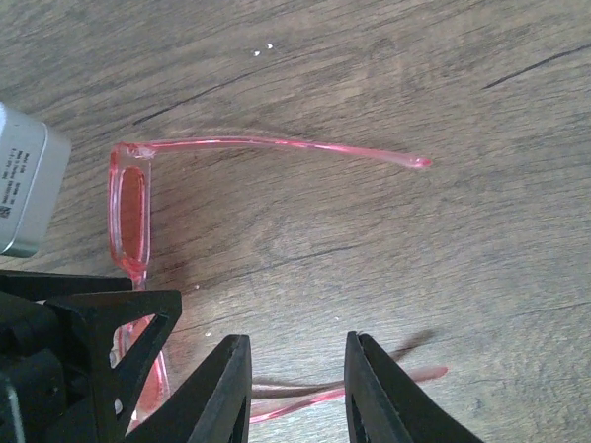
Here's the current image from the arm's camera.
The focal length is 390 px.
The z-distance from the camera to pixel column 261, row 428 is 8 in.
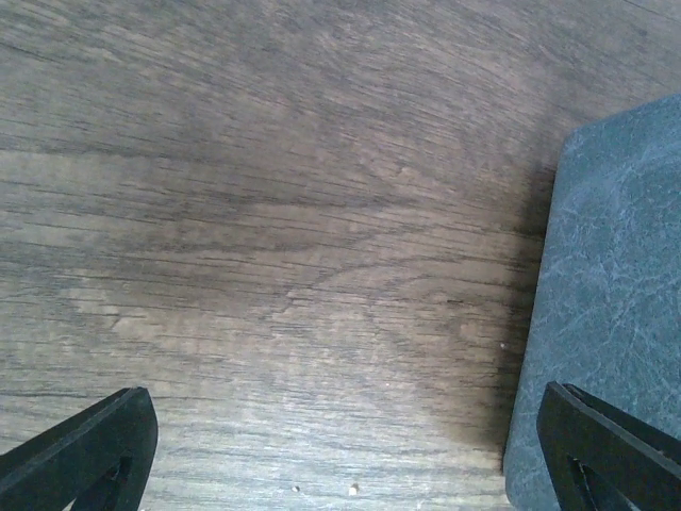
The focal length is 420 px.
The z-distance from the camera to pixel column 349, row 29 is 7 in.
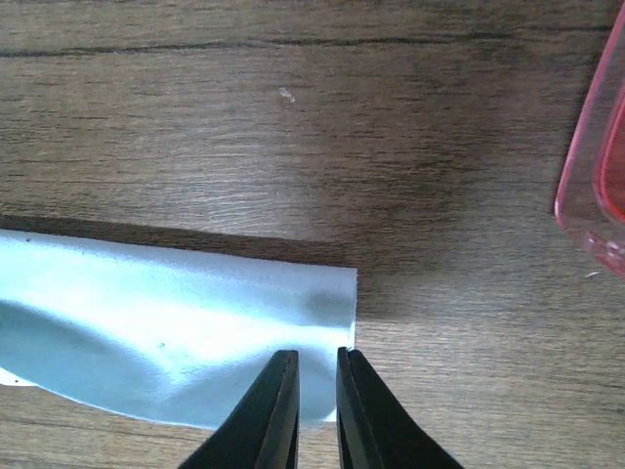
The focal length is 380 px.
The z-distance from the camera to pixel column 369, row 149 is 3 in.
